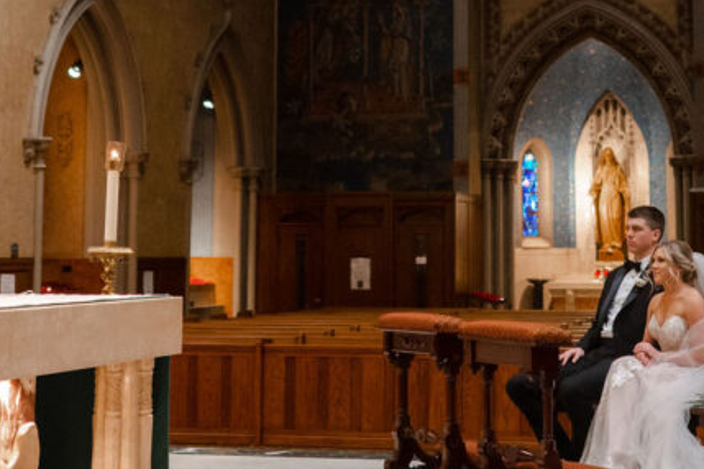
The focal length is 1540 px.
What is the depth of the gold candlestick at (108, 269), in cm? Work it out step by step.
Endpoints: (110, 244), (110, 295)
Actual size: about 22.7 cm
Size in the image = 295 - 244 = 51 px
Depth = focal length * actual size / size in the image = 1540 * 22.7 / 51 = 685.5 cm
